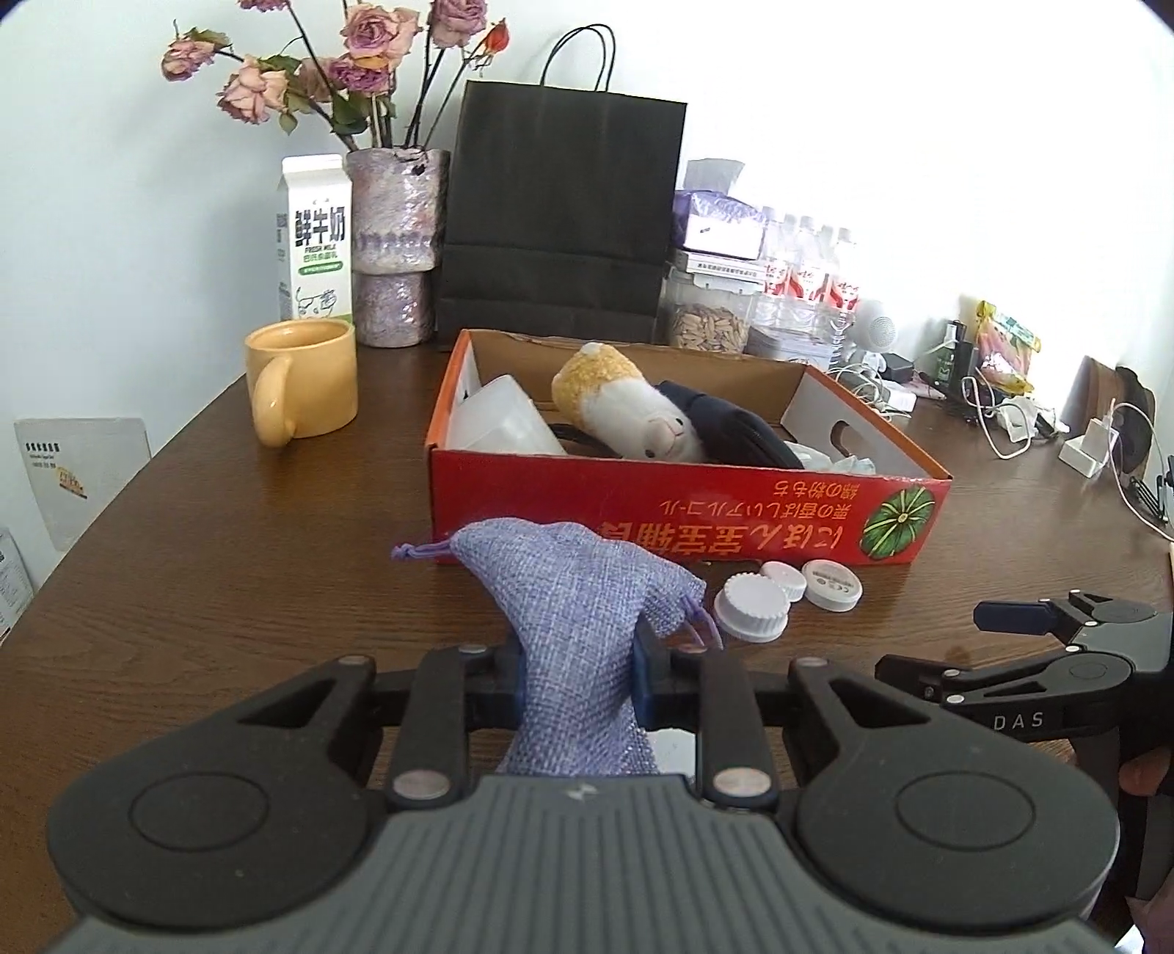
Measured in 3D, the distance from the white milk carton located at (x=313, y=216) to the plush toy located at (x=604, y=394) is 386 millimeters.
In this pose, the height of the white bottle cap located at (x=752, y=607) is 19 millimeters.
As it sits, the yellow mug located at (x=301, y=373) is 76 millimeters tall.
